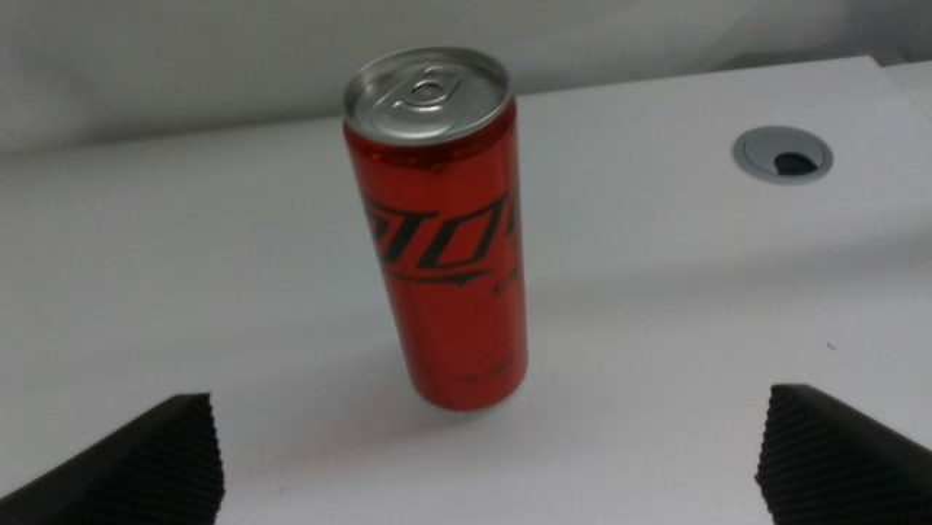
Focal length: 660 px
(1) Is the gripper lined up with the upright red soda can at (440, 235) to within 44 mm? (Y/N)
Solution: Y
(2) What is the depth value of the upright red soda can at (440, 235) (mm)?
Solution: 191 mm
